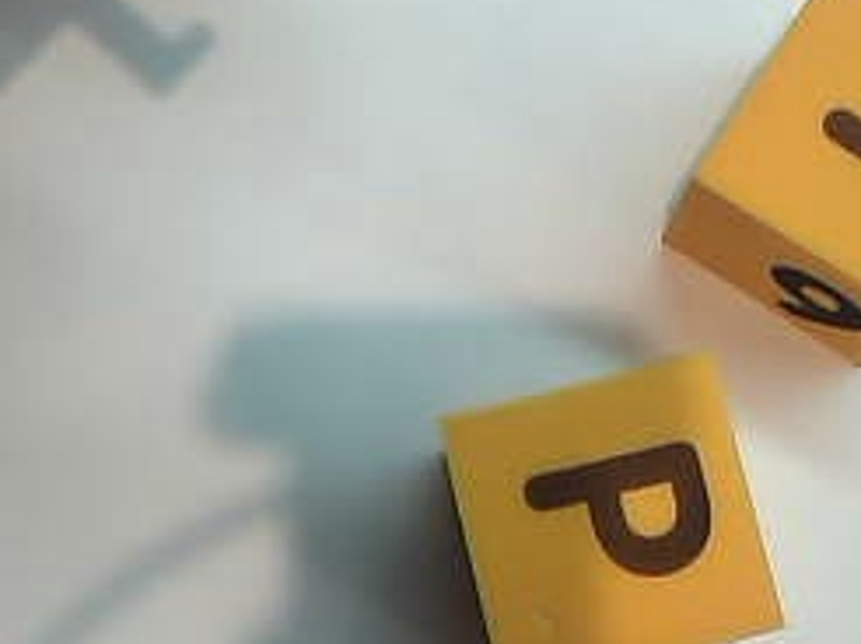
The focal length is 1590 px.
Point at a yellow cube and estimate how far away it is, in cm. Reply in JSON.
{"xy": [614, 533], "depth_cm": 27.5}
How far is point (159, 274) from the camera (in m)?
0.33
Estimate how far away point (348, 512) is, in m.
0.32
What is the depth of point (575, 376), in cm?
33.0
